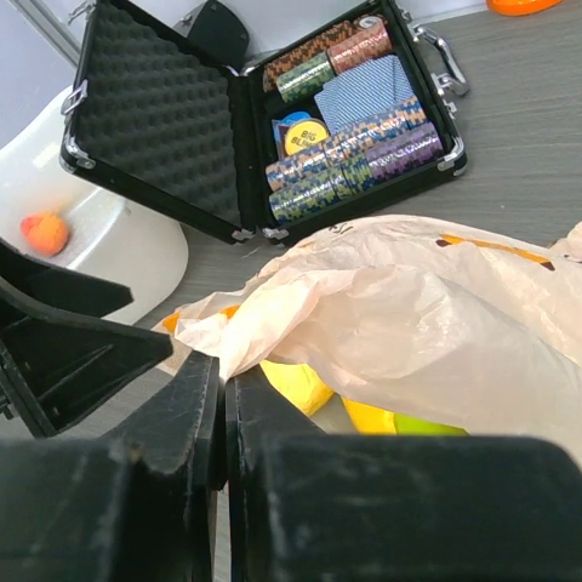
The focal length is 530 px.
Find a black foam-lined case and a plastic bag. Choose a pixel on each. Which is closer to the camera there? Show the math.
Black foam-lined case: at (170, 114), depth ~ 57.7 cm
Plastic bag: at (480, 332), depth ~ 15.6 cm
Comparison: 15.6 < 57.7
Closer: plastic bag
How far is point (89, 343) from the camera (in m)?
0.280
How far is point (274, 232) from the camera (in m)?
0.540
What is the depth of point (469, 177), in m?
0.490
